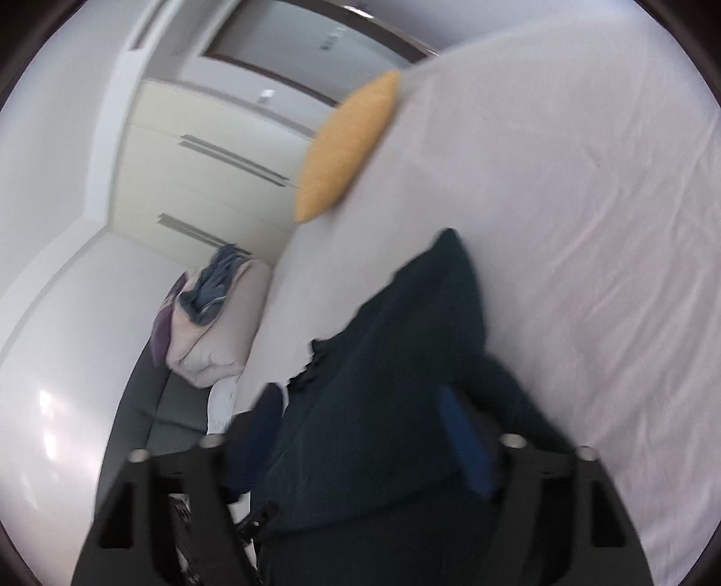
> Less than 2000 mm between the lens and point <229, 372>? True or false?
true
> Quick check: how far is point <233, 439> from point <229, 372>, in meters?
1.233 m or so.
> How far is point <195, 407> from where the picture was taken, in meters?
Estimated at 1.277 m.
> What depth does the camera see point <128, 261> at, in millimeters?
Looks like 1736 mm.
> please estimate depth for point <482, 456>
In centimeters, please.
Estimated at 6.8 cm.
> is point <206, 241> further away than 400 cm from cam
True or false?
false
